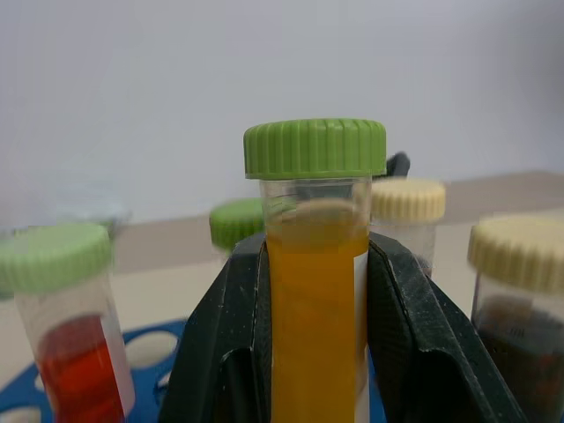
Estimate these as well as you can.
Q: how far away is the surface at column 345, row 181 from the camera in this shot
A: Close to 0.076 m.
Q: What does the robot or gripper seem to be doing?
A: It seems to be picking up or placing a capped tube at a rack.
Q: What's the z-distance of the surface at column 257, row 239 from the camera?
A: Maybe 0.094 m.
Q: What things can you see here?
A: I can see capped clear tubes with coloured contents, a blue rack with round holes, and dark gripper fingers.
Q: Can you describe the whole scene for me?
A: A dark gripper is around a clear tube with a green cap and orange contents. Other tubes with green or cream caps stand around it, one with red contents and another with dark contents. A blue rack with round holes sits below, and there is a plain pale wall behind.
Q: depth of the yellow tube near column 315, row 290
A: I'd estimate 0.077 m.
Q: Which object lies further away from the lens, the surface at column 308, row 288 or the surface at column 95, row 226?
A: the surface at column 95, row 226
